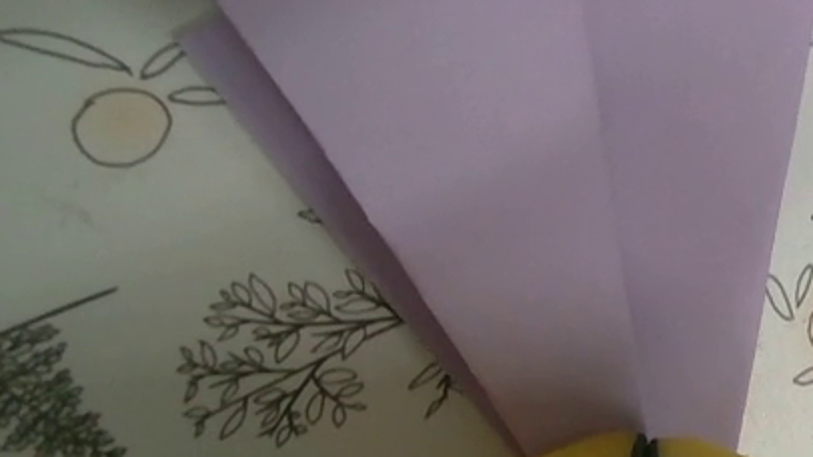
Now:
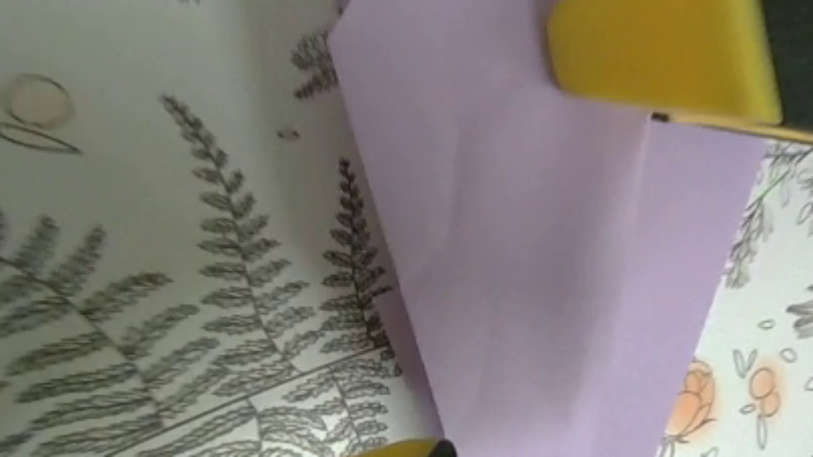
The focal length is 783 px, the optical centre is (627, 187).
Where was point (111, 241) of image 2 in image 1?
out of view
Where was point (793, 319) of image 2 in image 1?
out of view
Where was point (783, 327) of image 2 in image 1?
out of view
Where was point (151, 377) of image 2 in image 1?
out of view
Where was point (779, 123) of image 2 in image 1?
moved
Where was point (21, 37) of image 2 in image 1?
out of view
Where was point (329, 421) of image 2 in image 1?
out of view
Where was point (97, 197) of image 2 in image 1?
out of view
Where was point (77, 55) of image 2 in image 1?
out of view
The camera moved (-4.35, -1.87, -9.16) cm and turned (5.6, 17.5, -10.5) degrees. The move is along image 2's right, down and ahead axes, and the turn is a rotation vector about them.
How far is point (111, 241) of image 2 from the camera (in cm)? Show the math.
Same point in image 1: out of view, so can't triangulate
Depth by eye ≈ 11.3 cm
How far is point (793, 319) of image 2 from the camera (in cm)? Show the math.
Same point in image 1: out of view, so can't triangulate
Depth by eye ≈ 20.8 cm
